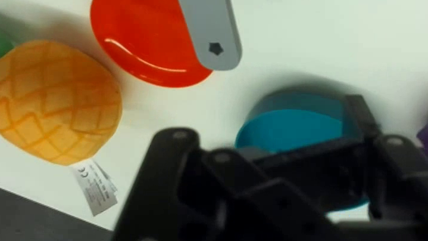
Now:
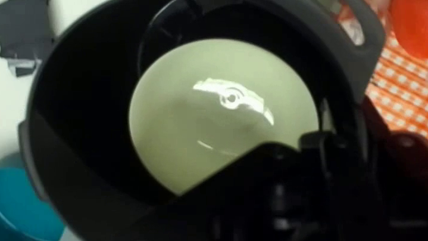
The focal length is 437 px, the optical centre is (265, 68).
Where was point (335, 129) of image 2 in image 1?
on the gripper
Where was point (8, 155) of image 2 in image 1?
[268, 93]
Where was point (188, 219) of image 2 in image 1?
on the gripper
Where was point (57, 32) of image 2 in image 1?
out of view
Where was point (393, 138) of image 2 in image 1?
on the gripper
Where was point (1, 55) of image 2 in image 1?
out of view
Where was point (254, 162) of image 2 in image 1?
on the gripper
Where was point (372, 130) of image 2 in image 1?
on the gripper
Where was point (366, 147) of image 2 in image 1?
on the gripper
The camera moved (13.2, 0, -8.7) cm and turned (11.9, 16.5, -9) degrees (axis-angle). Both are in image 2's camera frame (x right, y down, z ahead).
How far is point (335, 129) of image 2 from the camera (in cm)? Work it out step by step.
Same point in image 1: it moves with the camera, so can't triangulate
Depth ≈ 14.2 cm
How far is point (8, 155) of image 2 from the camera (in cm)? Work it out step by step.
Same point in image 1: (268, 93)
Lens distortion: small
Without the rotation = (268, 93) rotated by (-11.9, -16.5, 9) degrees = (125, 180)
Parallax in x = 125 - 8 = 117 px
Pixels from centre = 125 - 265 = -140 px
Depth = (focal length * move right - pixels from centre * move ahead) / parallax = (437 * 13.2 - (-140) * (-8.7)) / 117 = (5768.4 - 1218) / 117 = 4550.4 / 117 = 38.9 cm
